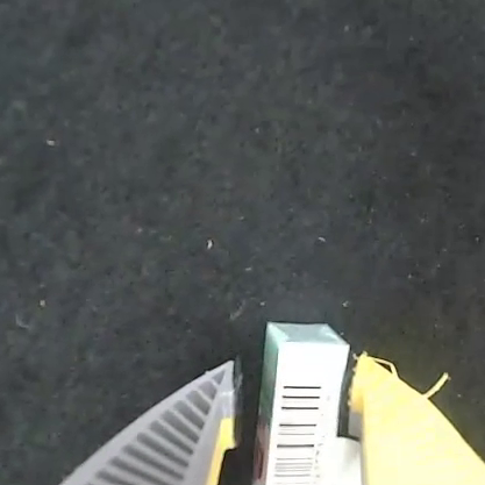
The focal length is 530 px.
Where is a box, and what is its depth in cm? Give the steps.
Pixel: (296, 442)
Edges: (256, 438), (334, 445)
Apparent size = √((334 − 256)² + (445 − 438)²) = 78 px
True size ≈ 1.8 cm
Depth = focal length × true size / apparent size = 530 × 1.8 / 78 = 12.2 cm
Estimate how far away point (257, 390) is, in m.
0.130
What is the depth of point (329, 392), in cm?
11.6
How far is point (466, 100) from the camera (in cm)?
13.6
